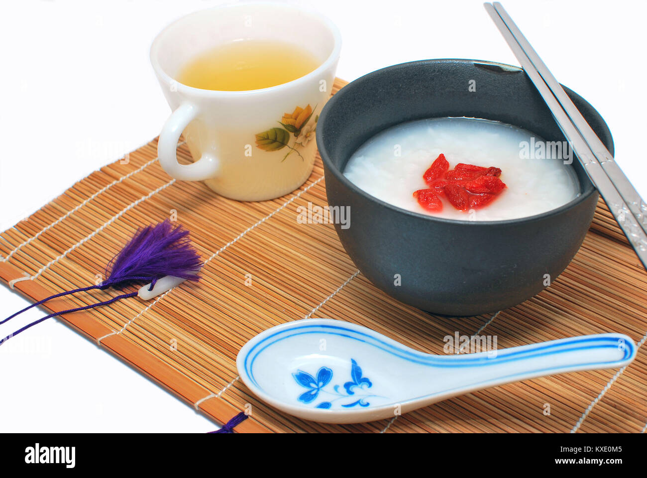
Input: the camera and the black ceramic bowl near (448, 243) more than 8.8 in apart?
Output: Yes
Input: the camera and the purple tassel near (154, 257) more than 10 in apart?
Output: Yes
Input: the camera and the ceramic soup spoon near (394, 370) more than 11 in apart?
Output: Yes
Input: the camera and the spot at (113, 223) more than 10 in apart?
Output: Yes
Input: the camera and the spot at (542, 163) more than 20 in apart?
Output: No
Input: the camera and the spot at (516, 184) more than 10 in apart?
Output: Yes
